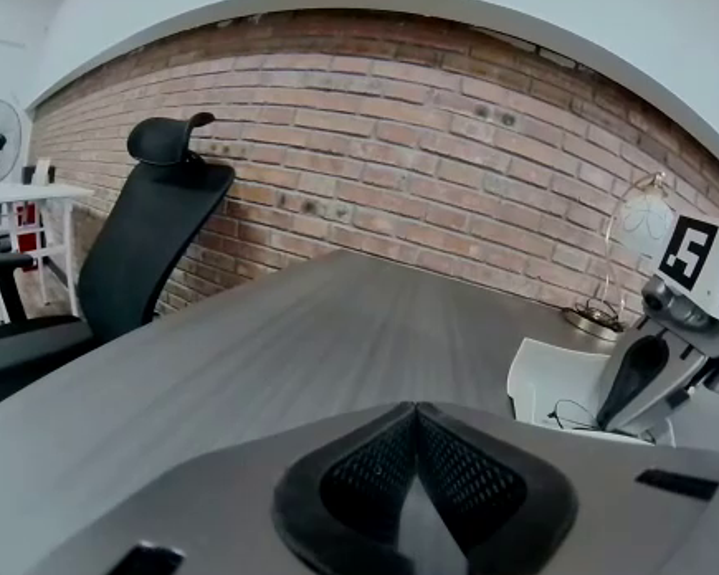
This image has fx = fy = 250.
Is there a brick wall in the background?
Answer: Yes, a brick wall runs across the background.
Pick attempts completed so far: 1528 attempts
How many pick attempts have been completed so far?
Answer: 1528 attempts
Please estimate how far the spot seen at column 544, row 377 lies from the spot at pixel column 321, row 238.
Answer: 63.3 centimeters.
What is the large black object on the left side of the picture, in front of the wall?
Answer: It is an office chair with a headrest.
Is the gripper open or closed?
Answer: It looks closed.
